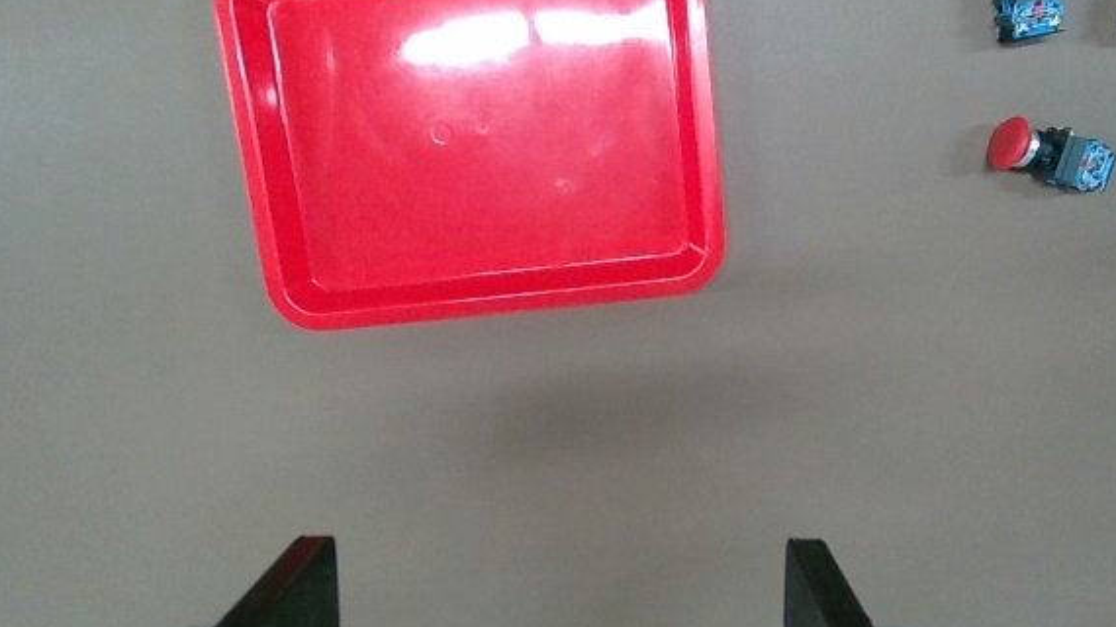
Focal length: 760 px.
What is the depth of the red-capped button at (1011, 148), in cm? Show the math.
Physical size ≈ 3.6 cm
Edges: (1011, 118), (1011, 167)
Size in the image = 167 - 118 = 49 px
Distance from the camera = focal length · physical size / size in the image = 760 · 3.6 / 49 = 55.8 cm
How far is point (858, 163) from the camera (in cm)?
55.8
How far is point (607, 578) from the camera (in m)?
0.614
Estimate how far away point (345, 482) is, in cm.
59.9
